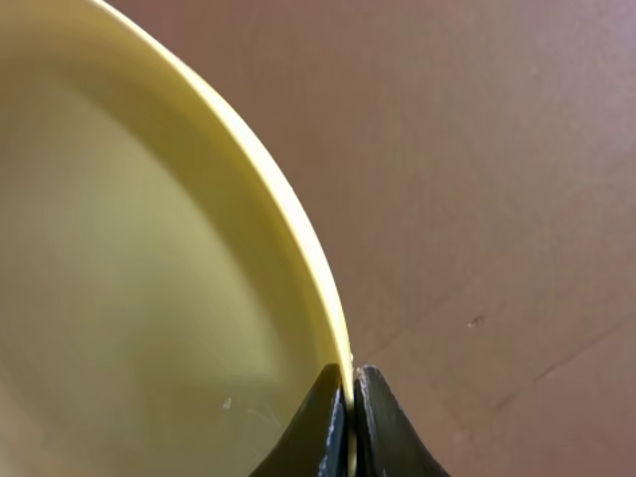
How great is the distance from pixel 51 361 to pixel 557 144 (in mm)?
457

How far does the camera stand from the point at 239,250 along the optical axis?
0.118 m

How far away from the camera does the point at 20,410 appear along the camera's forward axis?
164 mm

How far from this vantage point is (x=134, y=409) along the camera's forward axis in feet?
0.484

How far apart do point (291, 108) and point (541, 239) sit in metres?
0.319

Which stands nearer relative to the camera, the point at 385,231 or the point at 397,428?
the point at 397,428

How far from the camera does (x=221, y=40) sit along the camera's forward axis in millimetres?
529

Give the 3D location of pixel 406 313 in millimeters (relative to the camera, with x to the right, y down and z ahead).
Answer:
(107, 90, 514)

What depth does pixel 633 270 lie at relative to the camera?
16.72 inches

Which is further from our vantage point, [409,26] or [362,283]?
[362,283]

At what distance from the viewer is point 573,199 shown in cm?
43.2

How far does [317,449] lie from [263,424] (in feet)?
0.239

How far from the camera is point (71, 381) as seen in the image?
0.154m

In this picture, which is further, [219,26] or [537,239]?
[219,26]

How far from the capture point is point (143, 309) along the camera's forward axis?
0.136 m

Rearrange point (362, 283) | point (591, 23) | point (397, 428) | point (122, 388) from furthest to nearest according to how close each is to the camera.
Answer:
point (362, 283) → point (591, 23) → point (122, 388) → point (397, 428)

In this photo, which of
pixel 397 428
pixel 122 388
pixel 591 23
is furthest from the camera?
pixel 591 23

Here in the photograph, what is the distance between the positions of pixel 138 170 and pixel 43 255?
0.049 metres

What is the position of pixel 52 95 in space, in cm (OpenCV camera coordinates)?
(-6.9, -3.7, 11.8)

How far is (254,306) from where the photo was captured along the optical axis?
121mm

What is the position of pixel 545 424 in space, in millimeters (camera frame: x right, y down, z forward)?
(265, 217, 483)

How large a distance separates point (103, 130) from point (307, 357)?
81mm

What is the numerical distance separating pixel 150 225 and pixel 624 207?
465mm
